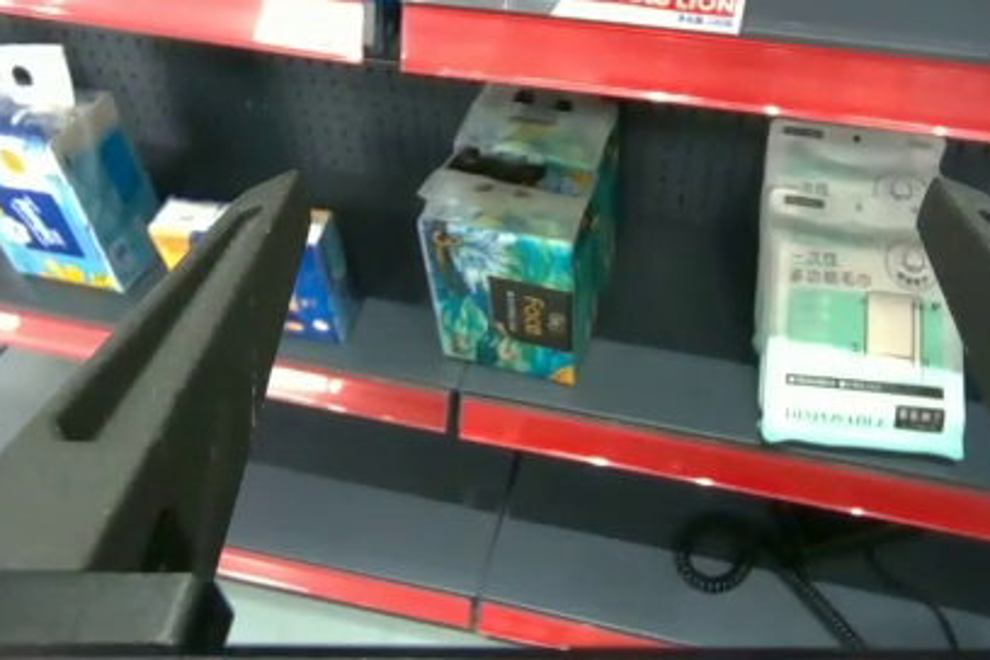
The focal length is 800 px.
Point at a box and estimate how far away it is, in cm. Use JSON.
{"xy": [44, 163], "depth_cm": 69.8}
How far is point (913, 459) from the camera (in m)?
0.688
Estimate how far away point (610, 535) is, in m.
0.994
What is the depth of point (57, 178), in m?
0.706
